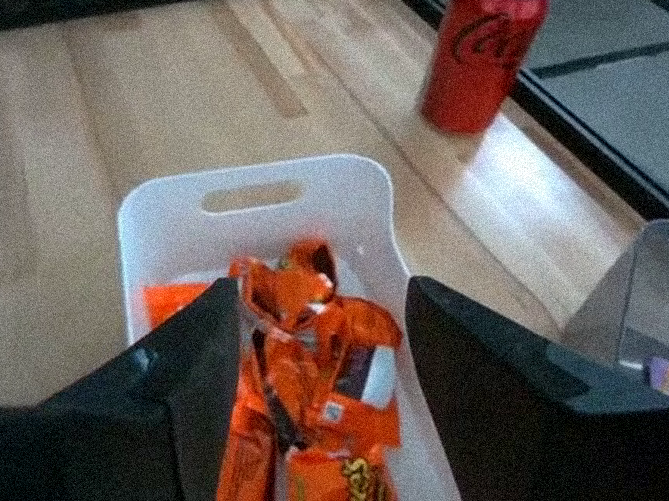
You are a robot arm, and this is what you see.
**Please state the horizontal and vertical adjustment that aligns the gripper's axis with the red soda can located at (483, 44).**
0.123 m to the right; 0.046 m up

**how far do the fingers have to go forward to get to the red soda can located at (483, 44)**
0.272 m

